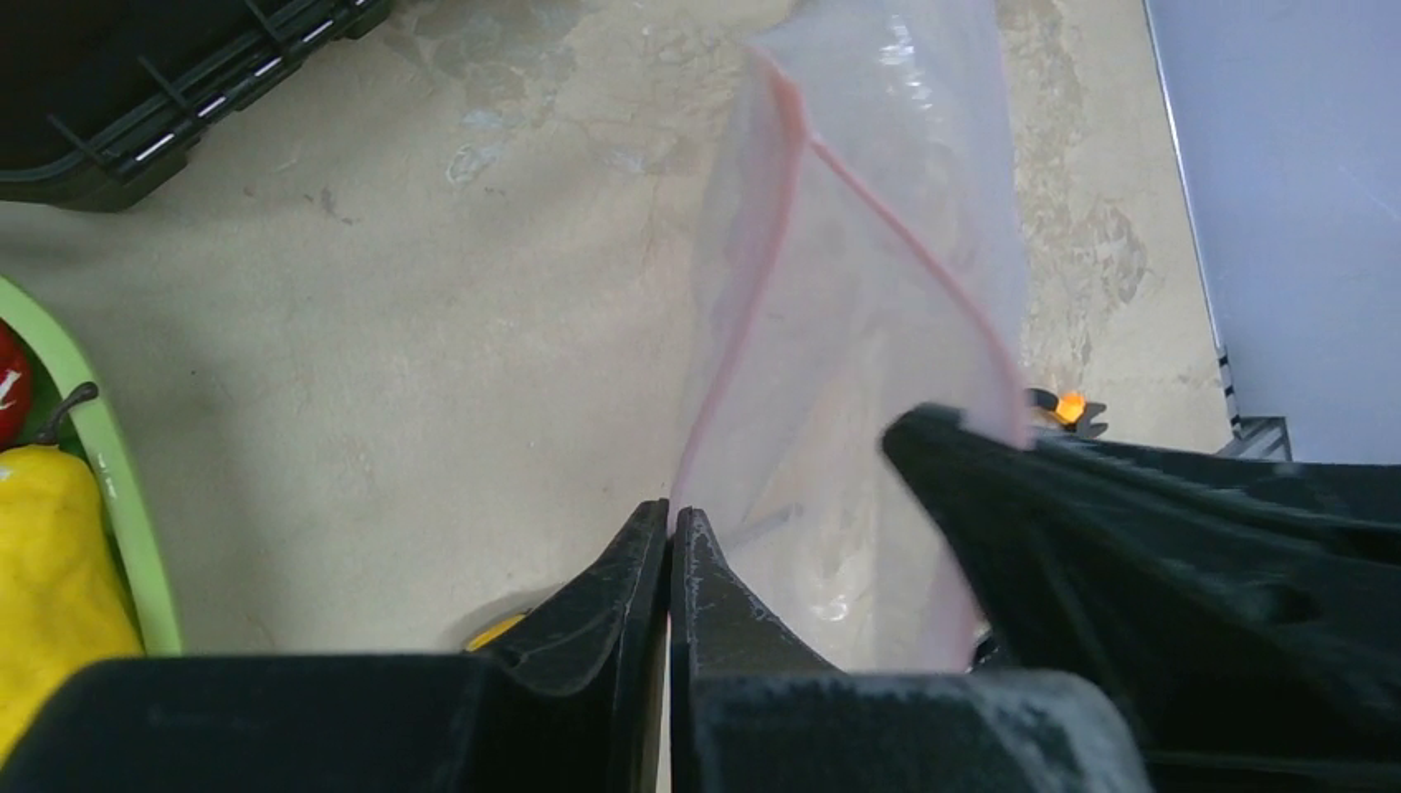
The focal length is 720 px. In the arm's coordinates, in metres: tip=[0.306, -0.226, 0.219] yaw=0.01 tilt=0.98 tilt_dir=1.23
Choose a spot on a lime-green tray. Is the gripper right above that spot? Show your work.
Lime-green tray: pixel (27, 318)
Going straight down, the gripper lands at: (491, 473)
Gap right in the image ~ -0.143 m
Gap up in the image ~ 0.049 m
Image right, in the arm's axes = (cos(yaw), sin(yaw)) = (cos(0.01), sin(0.01)) = (1.000, 0.010)
Image up, in the arm's axes = (-sin(yaw), cos(yaw)) = (-0.010, 1.000)
Move = gap right * image right + gap up * image up = -0.143 * (1.000, 0.010) + 0.049 * (-0.010, 1.000) = (-0.143, 0.048) m
New position = tip + move = (0.306, -0.226) + (-0.143, 0.048) = (0.163, -0.178) m
Distance to move = sqrt((-0.143)**2 + 0.048**2) = 0.151 m
Lined up (within 0.02 m)? 0.151 >= 0.02, so no
